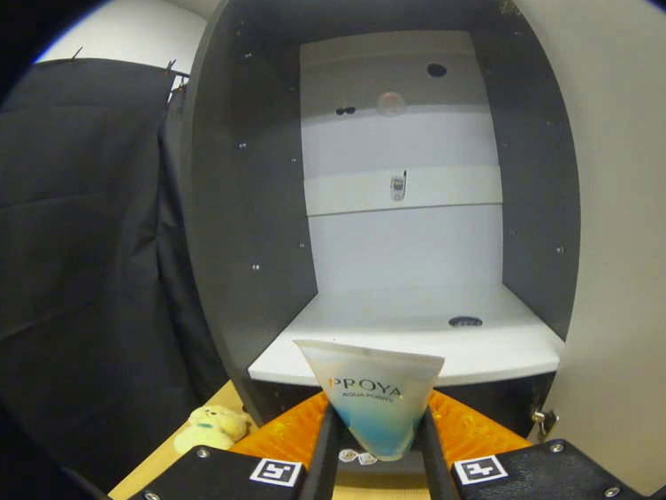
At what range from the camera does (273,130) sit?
39.2 centimetres

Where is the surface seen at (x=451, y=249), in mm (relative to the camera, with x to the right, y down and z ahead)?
(198, -3, 460)

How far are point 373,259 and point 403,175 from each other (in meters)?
0.174

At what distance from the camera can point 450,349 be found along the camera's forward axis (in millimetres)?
261

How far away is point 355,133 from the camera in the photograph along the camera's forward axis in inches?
18.75

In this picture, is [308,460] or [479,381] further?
[479,381]

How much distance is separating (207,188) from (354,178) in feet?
0.944

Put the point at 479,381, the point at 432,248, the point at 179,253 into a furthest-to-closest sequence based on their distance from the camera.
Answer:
the point at 179,253, the point at 432,248, the point at 479,381

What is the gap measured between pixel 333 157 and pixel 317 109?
0.400 feet

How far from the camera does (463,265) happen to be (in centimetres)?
45.9

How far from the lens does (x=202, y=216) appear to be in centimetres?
24.7

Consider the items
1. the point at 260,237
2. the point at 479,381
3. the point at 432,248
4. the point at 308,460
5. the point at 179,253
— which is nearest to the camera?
the point at 308,460

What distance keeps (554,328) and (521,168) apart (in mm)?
244

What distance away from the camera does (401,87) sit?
0.444 m

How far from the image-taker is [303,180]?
50.6 centimetres

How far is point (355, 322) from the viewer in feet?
1.217

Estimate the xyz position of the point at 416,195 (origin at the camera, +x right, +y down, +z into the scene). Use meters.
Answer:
(0.136, -0.107, 0.462)

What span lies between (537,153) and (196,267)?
1.249 ft

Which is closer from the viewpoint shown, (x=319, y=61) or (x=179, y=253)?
(x=319, y=61)

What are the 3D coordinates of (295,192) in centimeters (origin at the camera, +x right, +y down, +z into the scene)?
(-6.4, -10.9, 47.1)

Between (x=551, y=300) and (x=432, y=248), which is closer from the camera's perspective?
(x=551, y=300)

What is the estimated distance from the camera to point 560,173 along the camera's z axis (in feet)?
0.687

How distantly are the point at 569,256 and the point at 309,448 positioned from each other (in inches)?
11.02
